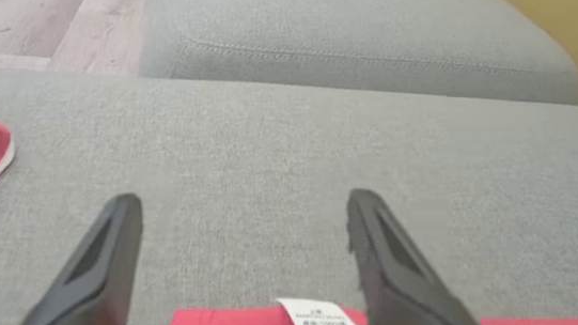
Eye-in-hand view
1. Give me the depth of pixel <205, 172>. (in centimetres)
31.2
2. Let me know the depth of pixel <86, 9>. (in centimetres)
147.7
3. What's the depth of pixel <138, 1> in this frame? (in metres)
1.587
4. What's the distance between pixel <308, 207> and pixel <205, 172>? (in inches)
2.6
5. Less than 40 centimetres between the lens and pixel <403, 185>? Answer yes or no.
yes
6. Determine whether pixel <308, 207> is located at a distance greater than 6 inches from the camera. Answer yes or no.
yes
